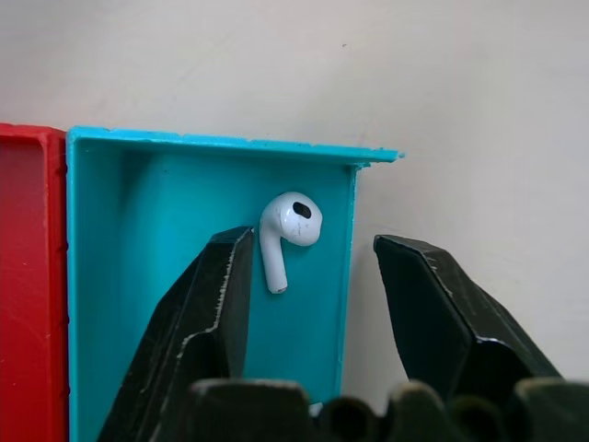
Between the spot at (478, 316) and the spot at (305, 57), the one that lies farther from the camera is the spot at (305, 57).
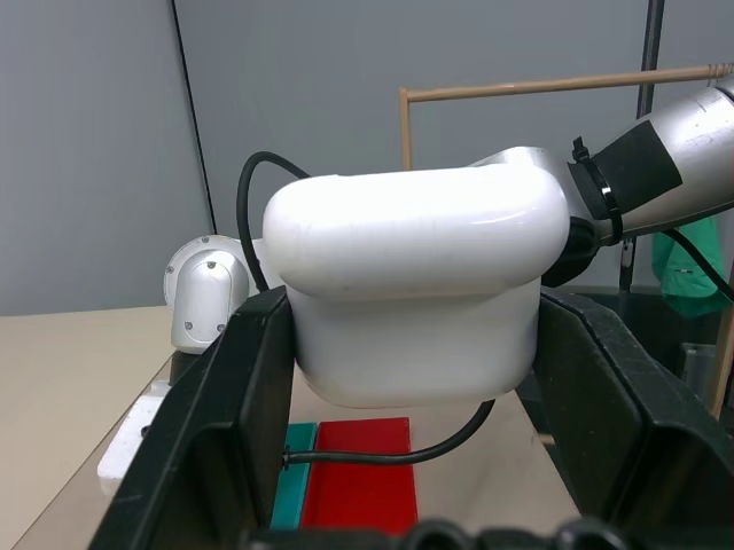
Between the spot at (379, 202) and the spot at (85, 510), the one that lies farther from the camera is the spot at (85, 510).
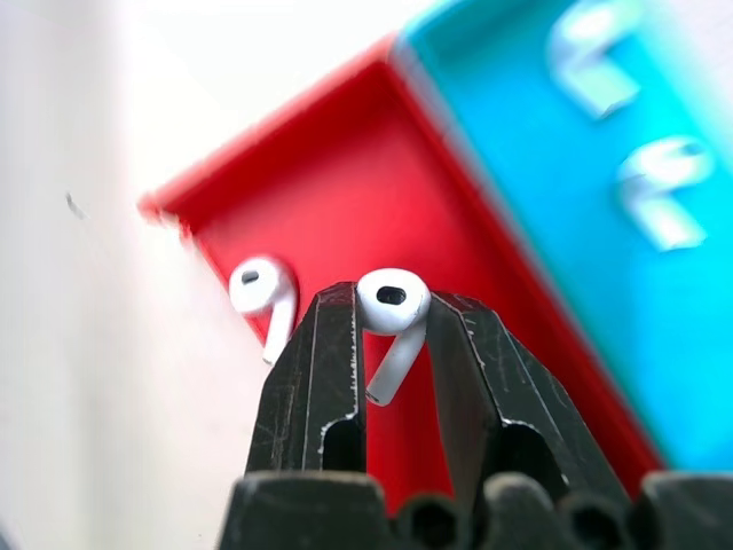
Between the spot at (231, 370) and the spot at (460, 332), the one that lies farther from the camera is the spot at (231, 370).
